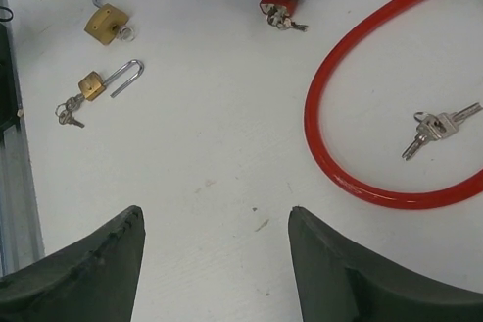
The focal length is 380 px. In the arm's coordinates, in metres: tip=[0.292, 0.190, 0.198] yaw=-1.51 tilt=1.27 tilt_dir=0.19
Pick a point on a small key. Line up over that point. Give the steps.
Small key: pixel (66, 118)
Where the gripper would land: (303, 266)
Offset right in the image ≈ -0.272 m
Offset up in the image ≈ 0.187 m
Image right, in the arm's axes = (cos(yaw), sin(yaw)) = (cos(-1.51), sin(-1.51)) = (0.061, -0.998)
Image up, in the arm's axes = (-sin(yaw), cos(yaw)) = (0.998, 0.061)
Move = offset right × image right + offset up × image up = -0.272 × (0.061, -0.998) + 0.187 × (0.998, 0.061) = (0.170, 0.283) m
Target = tip + move = (0.292, 0.190) + (0.170, 0.283) = (0.462, 0.473) m
Length of the move = √(0.170² + 0.283²) = 0.330 m
Lined up already (within 0.02 m)? 0.330 ≥ 0.02, so no
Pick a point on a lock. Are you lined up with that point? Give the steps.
Lock: pixel (107, 24)
Where the gripper would land: (303, 266)
Offset right in the image ≈ -0.216 m
Offset up in the image ≈ 0.300 m
Image right, in the arm's axes = (cos(yaw), sin(yaw)) = (cos(-1.51), sin(-1.51)) = (0.061, -0.998)
Image up, in the arm's axes = (-sin(yaw), cos(yaw)) = (0.998, 0.061)
Move = offset right × image right + offset up × image up = -0.216 × (0.061, -0.998) + 0.300 × (0.998, 0.061) = (0.286, 0.234) m
Target = tip + move = (0.292, 0.190) + (0.286, 0.234) = (0.578, 0.424) m
Length of the move = √(0.286² + 0.234²) = 0.370 m
Lined up (within 0.02 m)? 0.370 ≥ 0.02, so no
